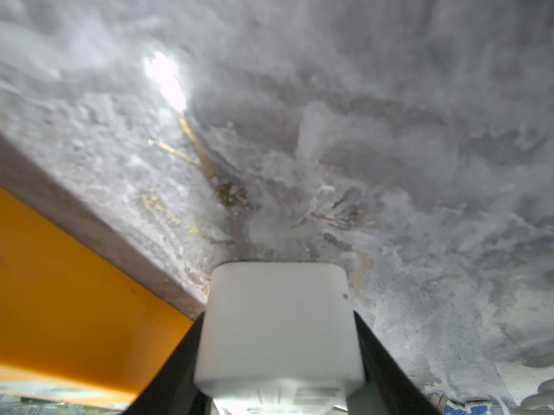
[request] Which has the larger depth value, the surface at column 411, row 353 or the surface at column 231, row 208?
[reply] The surface at column 411, row 353
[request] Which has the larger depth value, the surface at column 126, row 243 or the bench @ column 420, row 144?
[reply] The surface at column 126, row 243
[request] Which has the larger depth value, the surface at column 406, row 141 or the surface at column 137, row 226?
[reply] The surface at column 137, row 226
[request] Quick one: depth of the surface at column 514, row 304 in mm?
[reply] Around 99 millimeters
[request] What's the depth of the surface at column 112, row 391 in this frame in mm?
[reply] Around 81 millimeters
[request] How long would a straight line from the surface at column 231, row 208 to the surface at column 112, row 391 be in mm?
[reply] Around 74 millimeters
